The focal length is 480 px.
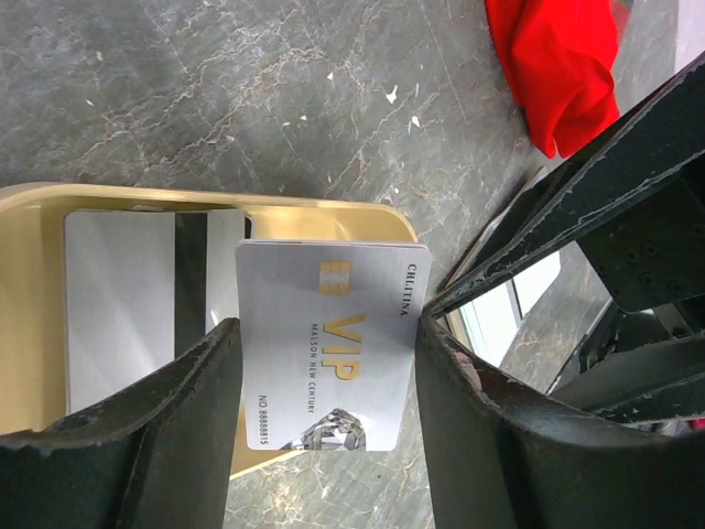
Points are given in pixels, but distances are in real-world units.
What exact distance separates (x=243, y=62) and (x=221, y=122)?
2.7 cm

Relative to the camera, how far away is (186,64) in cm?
17.5

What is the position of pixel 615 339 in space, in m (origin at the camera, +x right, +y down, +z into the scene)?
(0.327, 0.094, 0.603)

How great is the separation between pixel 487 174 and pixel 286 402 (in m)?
0.249

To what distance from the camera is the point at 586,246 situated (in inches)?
7.37

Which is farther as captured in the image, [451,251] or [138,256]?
[451,251]

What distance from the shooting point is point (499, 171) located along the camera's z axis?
0.358 metres

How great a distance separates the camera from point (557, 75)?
31.7cm

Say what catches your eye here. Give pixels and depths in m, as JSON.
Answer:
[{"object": "silver VIP card", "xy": [328, 354], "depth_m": 0.148}]

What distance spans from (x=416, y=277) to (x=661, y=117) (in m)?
0.074

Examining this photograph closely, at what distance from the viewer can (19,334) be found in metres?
0.146

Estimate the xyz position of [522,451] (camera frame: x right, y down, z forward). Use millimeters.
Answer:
(22, 24, 63)

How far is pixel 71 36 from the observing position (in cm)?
14.7

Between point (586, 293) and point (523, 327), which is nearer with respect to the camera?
point (523, 327)

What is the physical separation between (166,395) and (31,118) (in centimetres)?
11.1

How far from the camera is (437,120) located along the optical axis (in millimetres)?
293

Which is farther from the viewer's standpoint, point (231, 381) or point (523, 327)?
point (523, 327)

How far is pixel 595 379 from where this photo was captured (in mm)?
155
